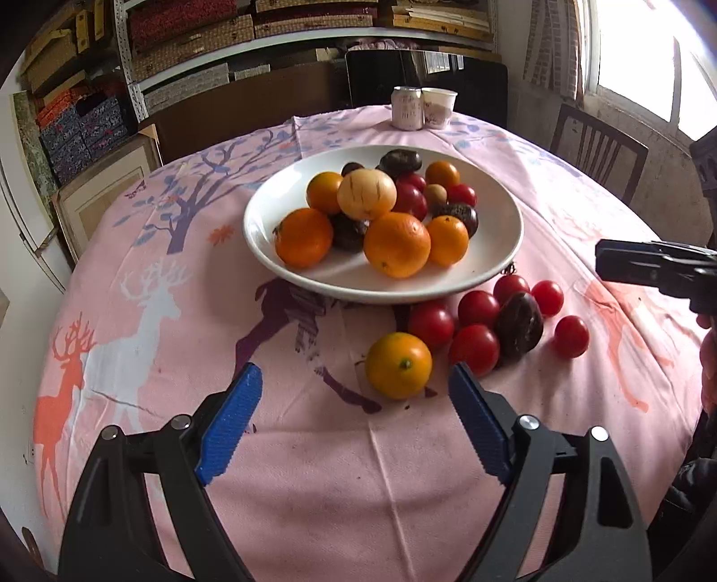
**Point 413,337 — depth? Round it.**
6 in

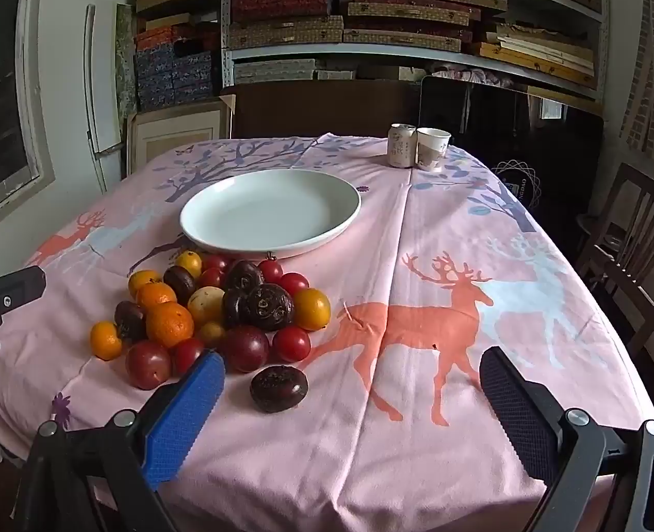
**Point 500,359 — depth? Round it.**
4 in

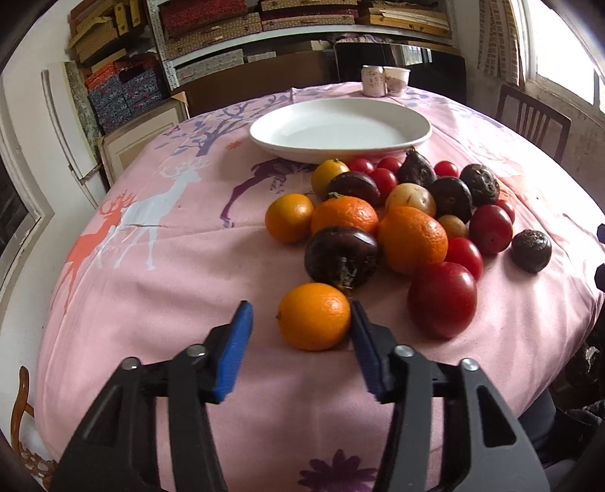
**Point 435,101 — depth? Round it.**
17 in

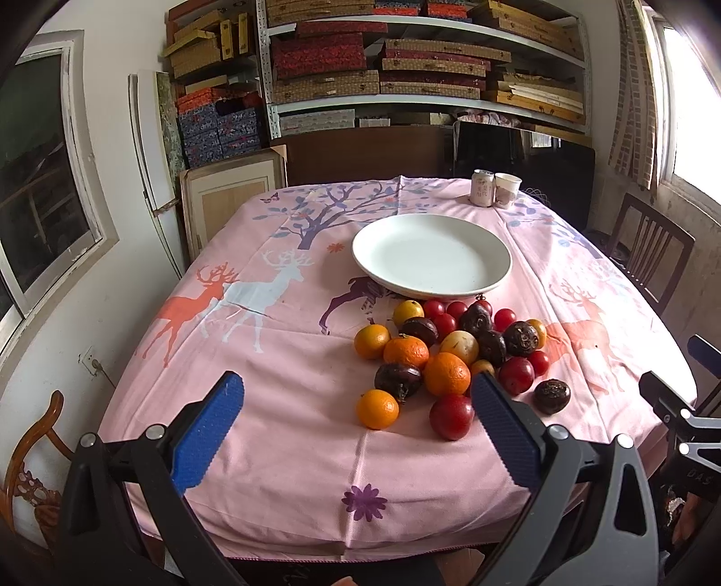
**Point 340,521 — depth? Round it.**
6 in

